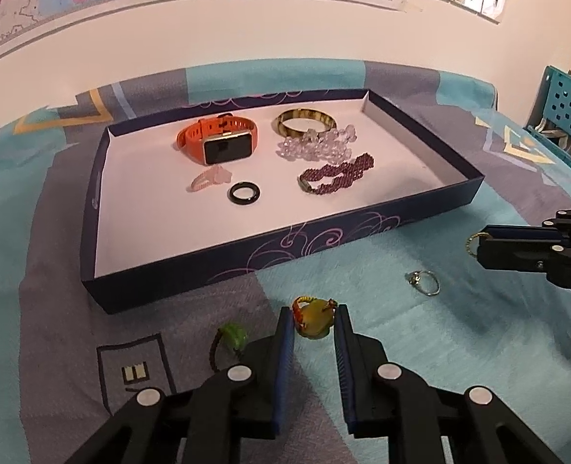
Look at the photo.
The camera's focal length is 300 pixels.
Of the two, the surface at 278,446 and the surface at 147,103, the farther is the surface at 147,103.
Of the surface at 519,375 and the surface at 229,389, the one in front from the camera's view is the surface at 229,389.
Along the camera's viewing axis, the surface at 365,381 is seven centimetres out.
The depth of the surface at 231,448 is five centimetres.
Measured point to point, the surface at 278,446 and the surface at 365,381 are seven centimetres apart.
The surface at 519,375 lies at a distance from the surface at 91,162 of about thirty-eight centimetres.
